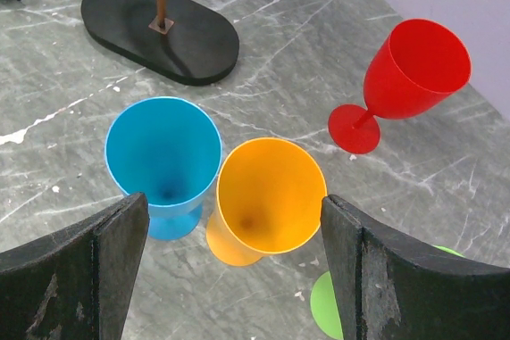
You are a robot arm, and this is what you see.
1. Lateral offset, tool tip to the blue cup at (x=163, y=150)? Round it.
Left by 7 centimetres.
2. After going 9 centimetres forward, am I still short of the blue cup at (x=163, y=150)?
Yes.
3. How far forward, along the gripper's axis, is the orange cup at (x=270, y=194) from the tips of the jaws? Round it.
10 centimetres.
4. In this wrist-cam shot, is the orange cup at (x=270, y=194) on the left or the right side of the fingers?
Right.
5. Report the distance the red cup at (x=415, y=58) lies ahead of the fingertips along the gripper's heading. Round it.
24 centimetres.
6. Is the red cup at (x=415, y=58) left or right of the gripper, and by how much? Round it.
Right by 18 centimetres.
